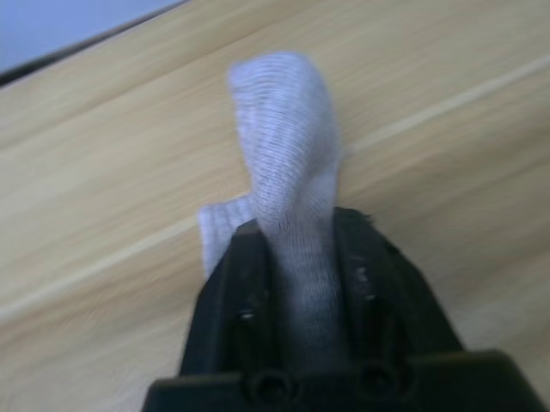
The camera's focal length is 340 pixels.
Question: In this picture, how far from the camera is the grey sock at pixel x=288, y=171 in millimeters?
Answer: It's about 84 mm away.

Question: how much further is the spot at pixel x=322, y=19 than the spot at pixel x=261, y=395 from the cam
[millimeters]
Answer: It's 110 mm farther away.

Question: Checking: how far is the spot at pixel x=22, y=136 from my camera right now in millimeters?
Answer: I'd estimate 163 mm.

Question: I want to know how far the spot at pixel x=155, y=214 is from the camera. [millimeters]
Answer: Maybe 136 mm.

